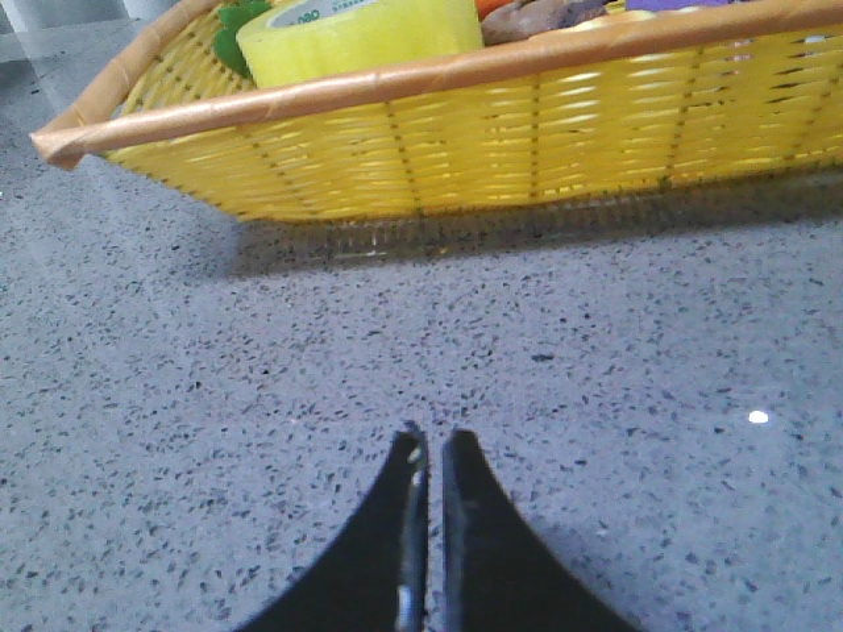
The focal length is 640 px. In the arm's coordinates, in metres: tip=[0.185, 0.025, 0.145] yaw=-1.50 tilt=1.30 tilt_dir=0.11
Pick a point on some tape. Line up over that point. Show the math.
Tape: pixel (297, 42)
Where the gripper would land: (459, 582)
Offset right in the picture ≈ -0.046 m
Offset up in the picture ≈ 0.206 m
Picture right, in the arm's axes = (cos(yaw), sin(yaw)) = (cos(-1.50), sin(-1.50)) = (0.071, -0.997)
Picture up, in the arm's axes = (-sin(yaw), cos(yaw)) = (0.997, 0.071)
Move = offset right × picture right + offset up × picture up = -0.046 × (0.071, -0.997) + 0.206 × (0.997, 0.071) = (0.202, 0.060) m
Goal = tip + move = (0.185, 0.025) + (0.202, 0.060) = (0.387, 0.085) m
Length of the move = √(0.202² + 0.060²) = 0.211 m
Already lined up (within 0.02 m)? 0.211 ≥ 0.02, so no
